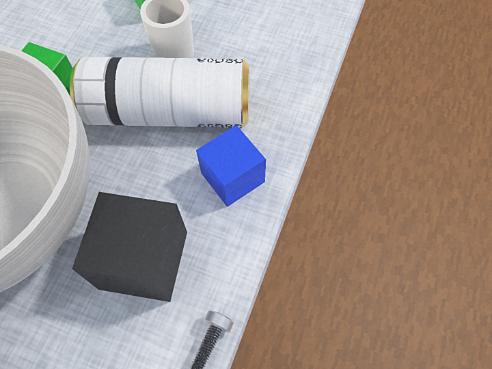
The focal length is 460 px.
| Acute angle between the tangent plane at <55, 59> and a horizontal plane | 1 deg |
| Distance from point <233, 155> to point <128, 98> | 9.1 cm |
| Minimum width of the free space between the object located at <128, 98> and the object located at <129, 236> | 7.4 cm |
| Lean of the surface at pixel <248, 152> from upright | 90 deg |
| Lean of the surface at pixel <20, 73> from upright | 5 deg |
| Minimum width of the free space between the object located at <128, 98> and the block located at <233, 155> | 0.9 cm |
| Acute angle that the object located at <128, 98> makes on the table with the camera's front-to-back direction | 86 deg |
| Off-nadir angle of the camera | 27 deg |
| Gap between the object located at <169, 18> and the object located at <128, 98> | 1.7 cm |
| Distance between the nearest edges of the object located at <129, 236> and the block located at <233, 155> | 3.5 cm |
